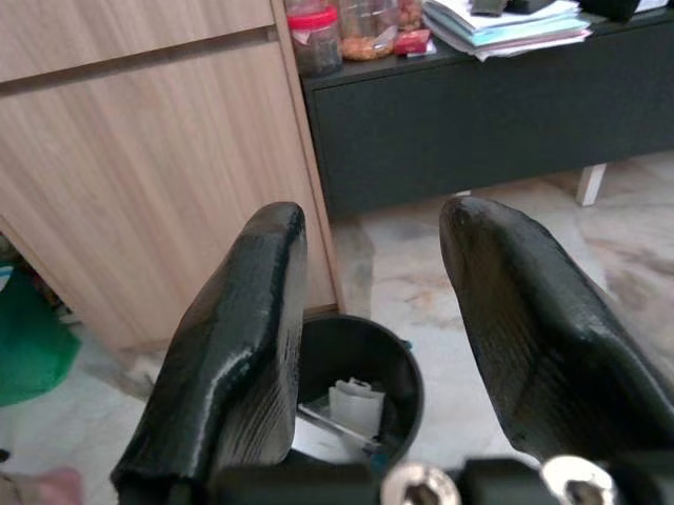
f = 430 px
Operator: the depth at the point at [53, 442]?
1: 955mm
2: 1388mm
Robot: 1
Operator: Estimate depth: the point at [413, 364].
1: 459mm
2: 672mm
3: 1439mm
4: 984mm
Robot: 2
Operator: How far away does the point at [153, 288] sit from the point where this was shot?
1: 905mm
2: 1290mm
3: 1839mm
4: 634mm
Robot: 1
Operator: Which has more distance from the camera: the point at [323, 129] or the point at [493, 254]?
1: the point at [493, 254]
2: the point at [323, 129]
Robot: 2
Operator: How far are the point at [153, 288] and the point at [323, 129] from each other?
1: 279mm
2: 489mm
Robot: 2
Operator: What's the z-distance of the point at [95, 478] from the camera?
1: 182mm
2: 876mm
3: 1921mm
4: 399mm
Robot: 2
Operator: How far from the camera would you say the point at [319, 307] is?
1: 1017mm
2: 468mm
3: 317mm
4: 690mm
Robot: 1
